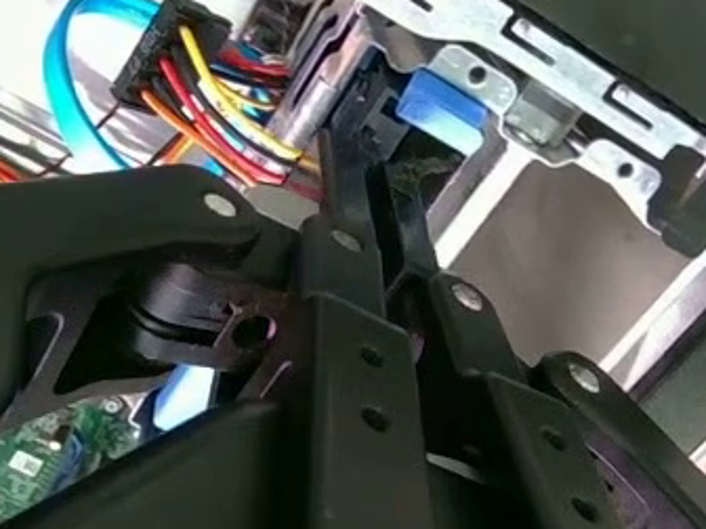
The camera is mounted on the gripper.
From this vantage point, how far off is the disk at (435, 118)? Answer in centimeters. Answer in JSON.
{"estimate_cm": 15.5}
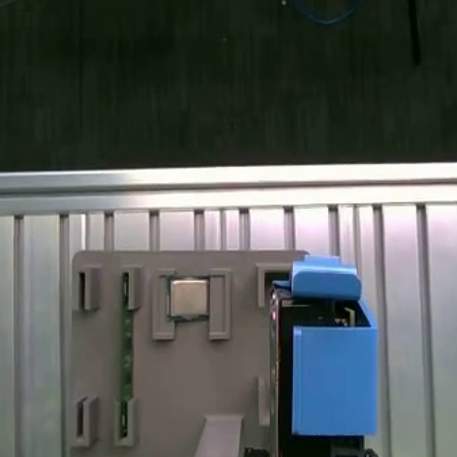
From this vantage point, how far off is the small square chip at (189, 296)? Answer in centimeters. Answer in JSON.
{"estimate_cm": 45.2}
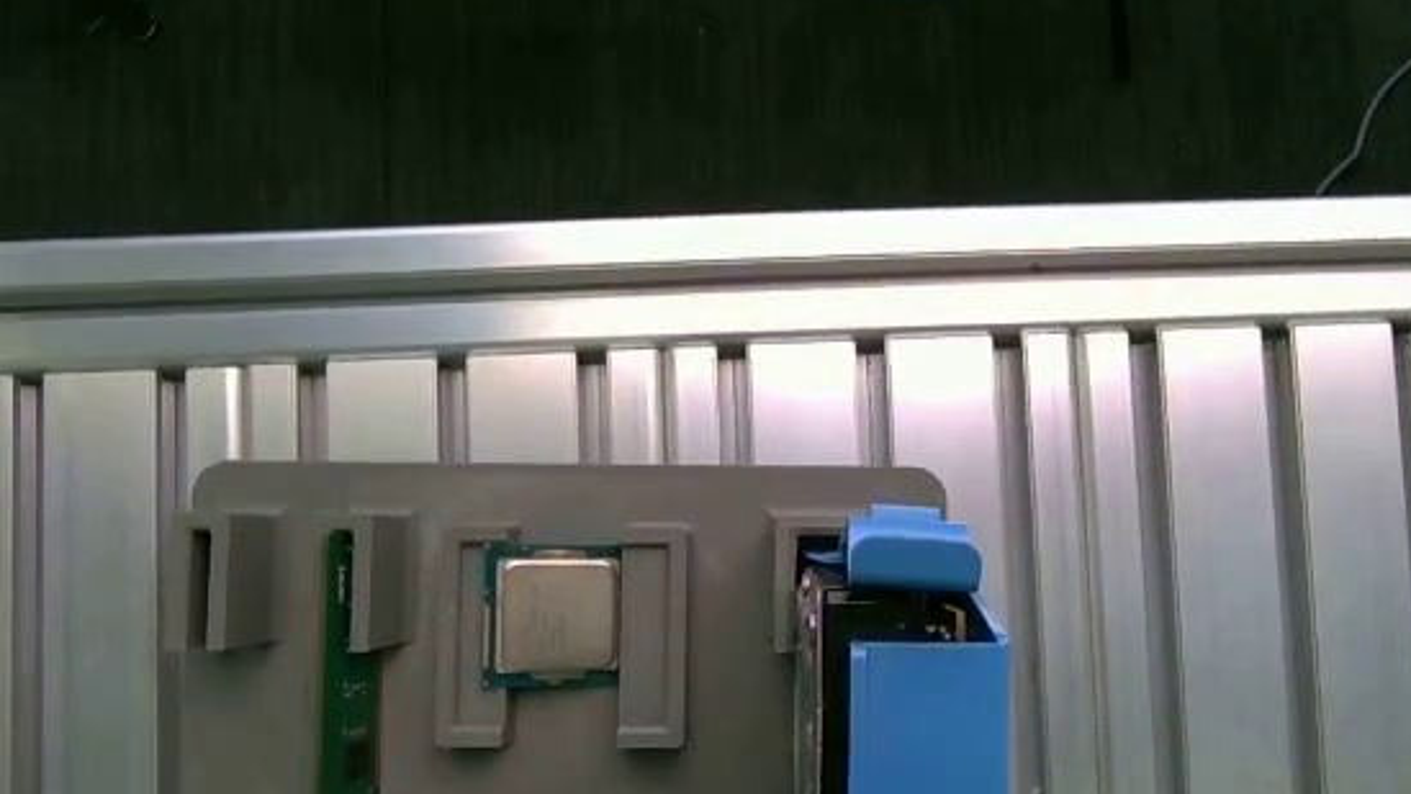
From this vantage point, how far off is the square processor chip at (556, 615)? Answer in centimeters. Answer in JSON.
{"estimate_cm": 26.7}
